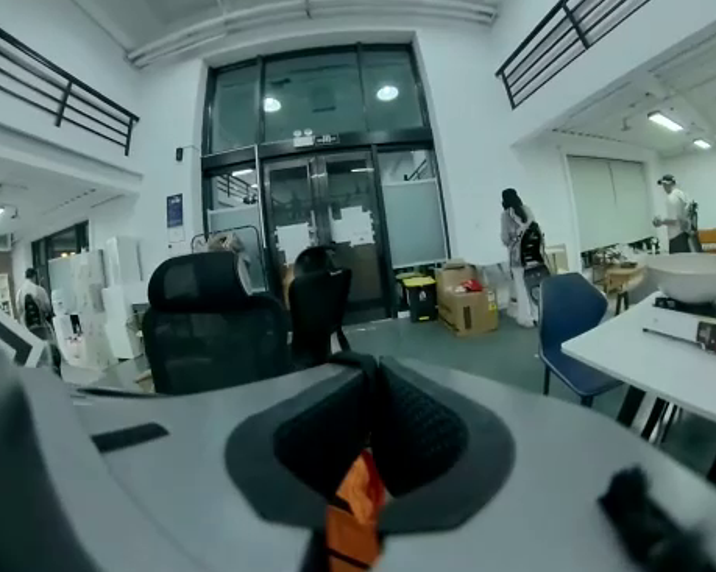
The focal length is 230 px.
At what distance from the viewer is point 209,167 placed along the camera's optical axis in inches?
115.73

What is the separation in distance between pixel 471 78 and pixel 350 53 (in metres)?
2.043

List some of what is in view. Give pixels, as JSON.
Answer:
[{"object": "orange strap", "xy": [350, 521]}]

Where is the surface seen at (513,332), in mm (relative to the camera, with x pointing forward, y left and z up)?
(2206, -1620, -547)

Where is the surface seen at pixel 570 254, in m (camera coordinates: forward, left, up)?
(2.974, -3.448, 0.375)

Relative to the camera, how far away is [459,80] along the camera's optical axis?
248.2 centimetres

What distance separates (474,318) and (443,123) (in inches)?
102.36

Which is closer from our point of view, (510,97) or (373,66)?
(510,97)

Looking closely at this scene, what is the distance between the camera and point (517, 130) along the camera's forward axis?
2.477 metres

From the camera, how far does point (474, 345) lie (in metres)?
2.187

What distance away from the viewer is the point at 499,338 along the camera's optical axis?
2180 millimetres

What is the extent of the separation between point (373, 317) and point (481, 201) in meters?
2.218

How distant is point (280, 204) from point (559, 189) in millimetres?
4363

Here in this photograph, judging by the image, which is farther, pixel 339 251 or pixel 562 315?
pixel 339 251

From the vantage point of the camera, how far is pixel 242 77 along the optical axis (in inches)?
109.65

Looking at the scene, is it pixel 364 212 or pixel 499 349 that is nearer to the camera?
pixel 499 349

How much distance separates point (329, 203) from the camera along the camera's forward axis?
3110 mm

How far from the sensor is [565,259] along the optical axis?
2.842m
